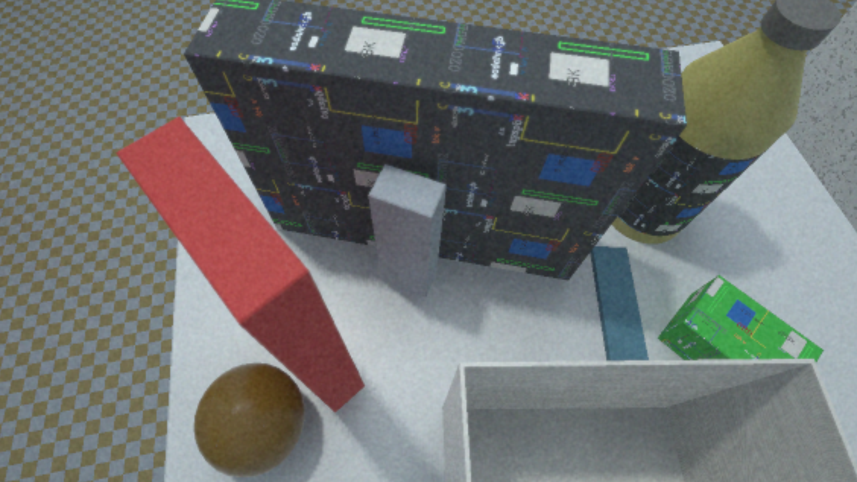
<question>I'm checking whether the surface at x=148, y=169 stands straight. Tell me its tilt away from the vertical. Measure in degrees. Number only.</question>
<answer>90</answer>
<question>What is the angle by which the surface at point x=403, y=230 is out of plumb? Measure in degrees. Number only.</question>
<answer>0</answer>
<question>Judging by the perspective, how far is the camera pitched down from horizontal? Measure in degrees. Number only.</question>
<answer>64</answer>
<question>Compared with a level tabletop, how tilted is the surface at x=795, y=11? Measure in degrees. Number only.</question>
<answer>0</answer>
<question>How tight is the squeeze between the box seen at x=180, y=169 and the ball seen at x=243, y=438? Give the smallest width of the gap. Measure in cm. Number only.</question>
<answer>0.7</answer>
